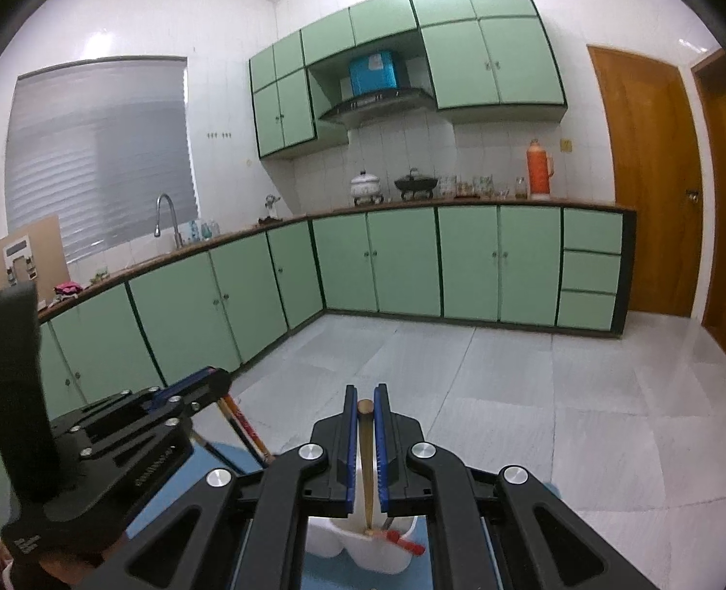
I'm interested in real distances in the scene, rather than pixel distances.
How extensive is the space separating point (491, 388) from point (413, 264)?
0.92 m

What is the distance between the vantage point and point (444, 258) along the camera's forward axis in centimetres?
170.9

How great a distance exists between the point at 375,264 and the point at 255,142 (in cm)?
151.5

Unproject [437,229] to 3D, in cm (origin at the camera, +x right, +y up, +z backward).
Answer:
(43.1, 38.4, -166.8)

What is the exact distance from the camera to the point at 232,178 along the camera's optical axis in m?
2.06

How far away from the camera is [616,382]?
0.98m

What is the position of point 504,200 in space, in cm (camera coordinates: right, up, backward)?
(75.1, 51.4, -141.1)

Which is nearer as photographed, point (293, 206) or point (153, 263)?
point (153, 263)

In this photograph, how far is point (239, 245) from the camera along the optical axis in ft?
5.15

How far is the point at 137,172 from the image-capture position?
137.9 cm

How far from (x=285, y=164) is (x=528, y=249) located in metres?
2.17

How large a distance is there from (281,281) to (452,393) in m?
1.25

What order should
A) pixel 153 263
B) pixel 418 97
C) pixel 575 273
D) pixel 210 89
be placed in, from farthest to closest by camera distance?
1. pixel 210 89
2. pixel 418 97
3. pixel 575 273
4. pixel 153 263

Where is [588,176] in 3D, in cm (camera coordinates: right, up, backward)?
(152.3, 84.8, -148.3)

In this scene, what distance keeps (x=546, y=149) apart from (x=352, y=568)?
2.27 m

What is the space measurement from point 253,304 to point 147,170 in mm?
1185

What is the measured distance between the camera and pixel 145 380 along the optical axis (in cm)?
108.5

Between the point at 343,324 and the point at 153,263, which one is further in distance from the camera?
the point at 343,324

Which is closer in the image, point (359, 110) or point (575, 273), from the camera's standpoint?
point (575, 273)

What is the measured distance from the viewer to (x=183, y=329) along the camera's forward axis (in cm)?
127.7

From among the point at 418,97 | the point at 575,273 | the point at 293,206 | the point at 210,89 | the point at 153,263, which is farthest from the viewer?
the point at 293,206

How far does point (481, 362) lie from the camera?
138.3cm

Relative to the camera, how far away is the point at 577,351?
4.218 ft
